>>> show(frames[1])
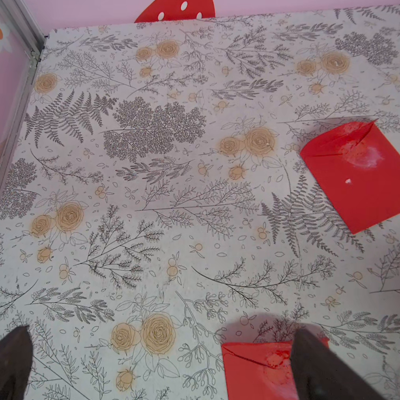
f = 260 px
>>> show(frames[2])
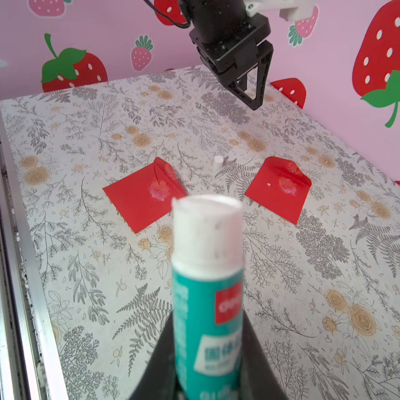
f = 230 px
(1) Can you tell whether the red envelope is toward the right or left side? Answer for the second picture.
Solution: right
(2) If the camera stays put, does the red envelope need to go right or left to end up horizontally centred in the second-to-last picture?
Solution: left
